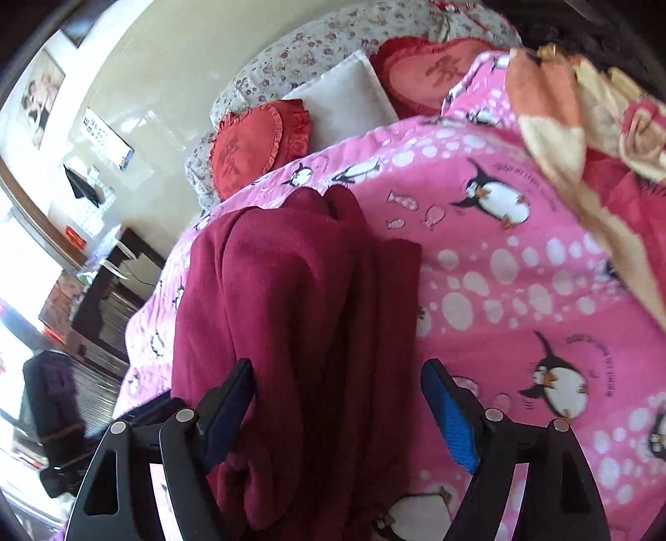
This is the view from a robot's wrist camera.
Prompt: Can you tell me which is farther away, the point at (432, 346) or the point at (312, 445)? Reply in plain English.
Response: When the point at (432, 346) and the point at (312, 445) are compared by camera distance, the farther is the point at (432, 346).

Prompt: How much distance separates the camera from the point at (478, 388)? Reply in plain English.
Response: Relative to the camera, the point at (478, 388) sits at a depth of 0.112m.

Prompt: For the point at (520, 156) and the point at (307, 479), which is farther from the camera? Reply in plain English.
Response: Comparing the point at (520, 156) with the point at (307, 479), the object at greater depth is the point at (520, 156).

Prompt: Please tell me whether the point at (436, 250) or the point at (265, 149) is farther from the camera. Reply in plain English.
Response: In this photo, of the point at (436, 250) and the point at (265, 149), the more distant one is the point at (265, 149).

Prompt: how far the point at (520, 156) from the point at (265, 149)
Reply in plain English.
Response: As the crow flies, the point at (520, 156) to the point at (265, 149) is 0.571m.

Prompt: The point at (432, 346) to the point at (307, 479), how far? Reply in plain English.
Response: Going straight from the point at (432, 346) to the point at (307, 479) covers 0.093m.

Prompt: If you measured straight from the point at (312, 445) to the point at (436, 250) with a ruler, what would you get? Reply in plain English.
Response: The estimated distance from the point at (436, 250) to the point at (312, 445) is 0.135m.

